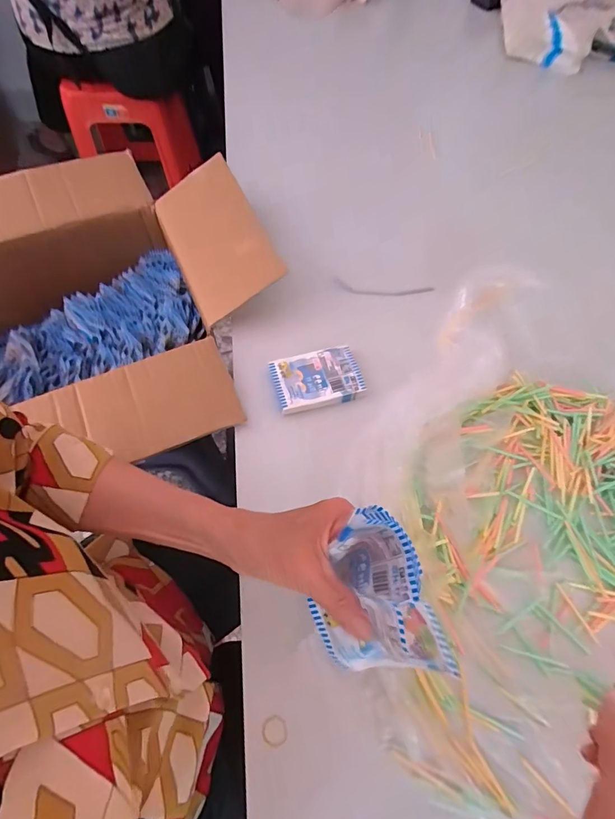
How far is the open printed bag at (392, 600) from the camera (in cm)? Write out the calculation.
Edges: (362, 507), (422, 669)
True size ≈ 11.2 cm
Size in pixels = sqrt((422 - 362)^2 + (669 - 507)^2) = 173 px
Focal length ≈ 400 px
Distance from the camera = focal length * true size / size in pixels = 400 * 11.2 / 173 = 25.9 cm
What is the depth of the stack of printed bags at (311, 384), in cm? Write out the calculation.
Edges: (274, 391), (360, 370)
True size ≈ 10.5 cm
Size in pixels = sqrt((360 - 274)^2 + (391 - 370)^2) = 89 px
Distance from the camera = focal length * true size / size in pixels = 400 * 10.5 / 89 = 47.2 cm
